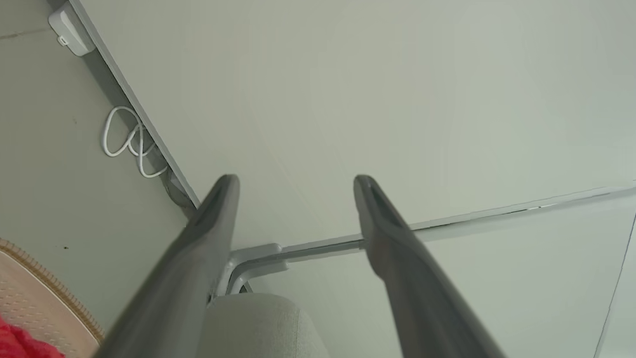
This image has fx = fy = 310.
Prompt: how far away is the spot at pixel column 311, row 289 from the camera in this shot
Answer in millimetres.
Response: Its depth is about 1081 millimetres.

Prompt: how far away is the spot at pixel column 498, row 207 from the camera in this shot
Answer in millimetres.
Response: Its depth is about 860 millimetres.

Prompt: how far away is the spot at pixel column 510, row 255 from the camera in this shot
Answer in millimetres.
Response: Its depth is about 947 millimetres.

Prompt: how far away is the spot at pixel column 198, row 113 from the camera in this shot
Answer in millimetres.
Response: Its depth is about 713 millimetres.

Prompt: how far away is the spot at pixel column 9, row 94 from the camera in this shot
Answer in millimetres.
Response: Its depth is about 485 millimetres.

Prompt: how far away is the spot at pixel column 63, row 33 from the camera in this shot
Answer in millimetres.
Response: Its depth is about 598 millimetres.

